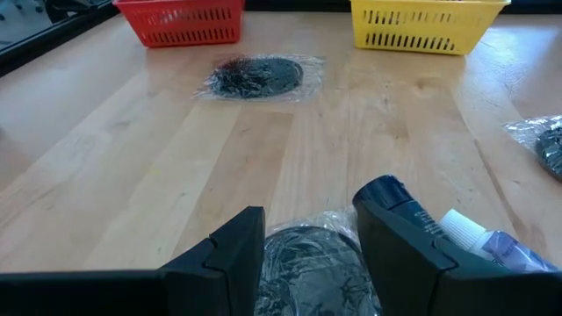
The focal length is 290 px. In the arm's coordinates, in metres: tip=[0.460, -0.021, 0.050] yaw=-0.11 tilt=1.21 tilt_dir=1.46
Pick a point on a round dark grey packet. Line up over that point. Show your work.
Round dark grey packet: at (314, 281)
Where the gripper would land: (305, 273)
Offset right in the image ≈ 0.005 m
Offset up in the image ≈ -0.005 m
Image right, in the arm's axes = (cos(yaw), sin(yaw)) = (cos(-0.11), sin(-0.11)) = (0.994, -0.110)
Image up, in the arm's axes = (-sin(yaw), cos(yaw)) = (0.110, 0.994)
Move = offset right * image right + offset up * image up = 0.005 * (0.994, -0.110) + (-0.005) * (0.110, 0.994) = (0.004, -0.006) m
New position = tip + move = (0.460, -0.021) + (0.004, -0.006) = (0.464, -0.027) m
Length of the move = sqrt(0.004^2 + (-0.006)^2) = 0.007 m
Lined up to begin with (within 0.02 m)? 0.007 < 0.02, so yes
